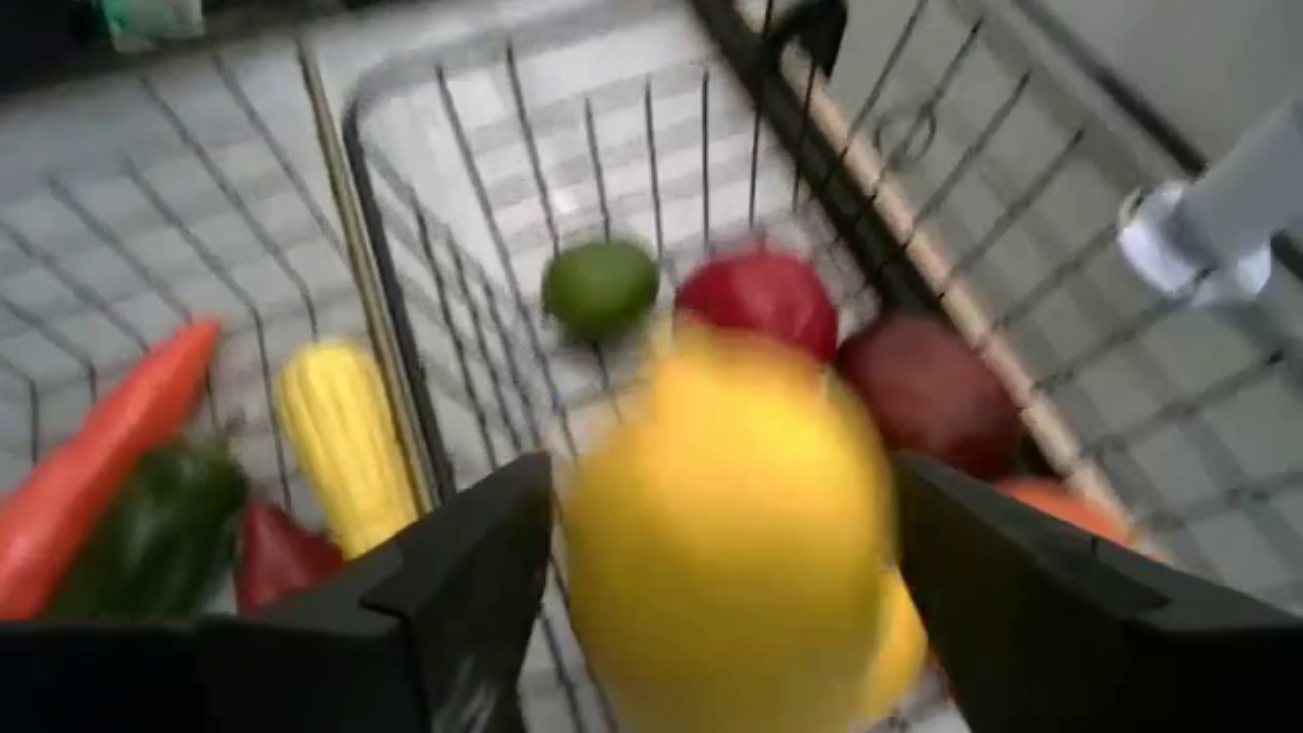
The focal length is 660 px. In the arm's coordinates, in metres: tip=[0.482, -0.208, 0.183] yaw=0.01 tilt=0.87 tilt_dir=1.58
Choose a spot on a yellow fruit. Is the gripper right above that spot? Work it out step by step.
Yellow fruit: at (727, 534)
Where the gripper would land: (715, 482)
Offset right in the picture: about -0.002 m
Offset up in the picture: about -0.016 m
Picture right, in the arm's axes = (cos(yaw), sin(yaw)) = (cos(0.01), sin(0.01)) = (1.000, 0.010)
Picture up, in the arm's axes = (-sin(yaw), cos(yaw)) = (-0.010, 1.000)
Move = offset right * picture right + offset up * picture up = -0.002 * (1.000, 0.010) + (-0.016) * (-0.010, 1.000) = (-0.002, -0.016) m
Goal = tip + move = (0.482, -0.208) + (-0.002, -0.016) = (0.480, -0.224) m
Length of the move = sqrt((-0.002)^2 + (-0.016)^2) = 0.016 m
Lined up (within 0.02 m)? 0.016 < 0.02, so yes
